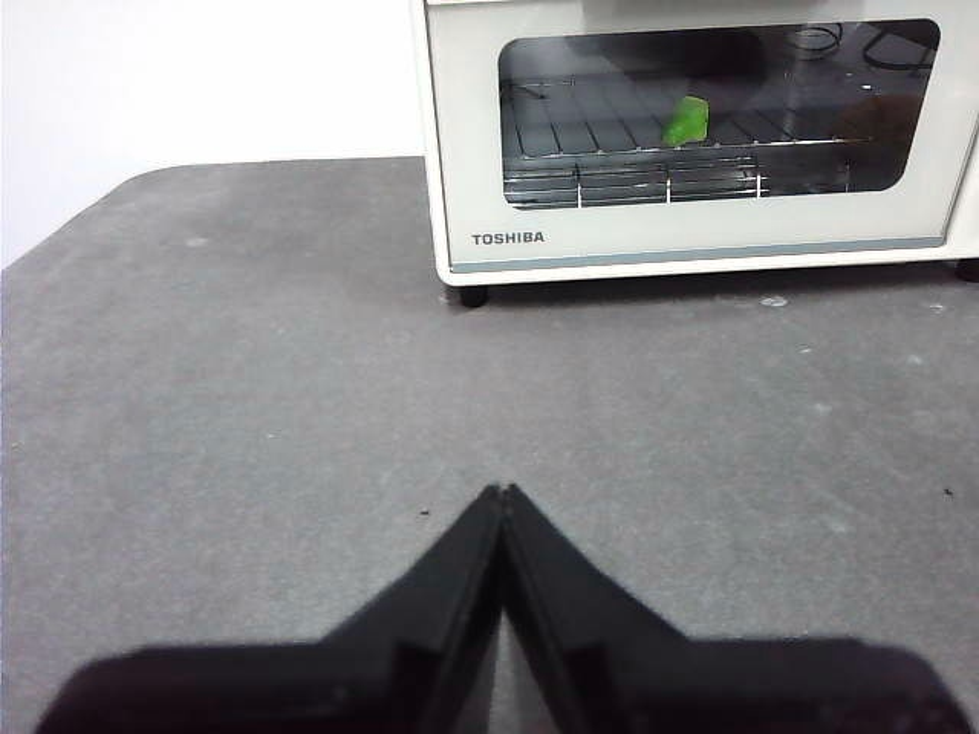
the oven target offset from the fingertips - Right: 10.1 cm, up: 5.6 cm and forward: 29.2 cm.
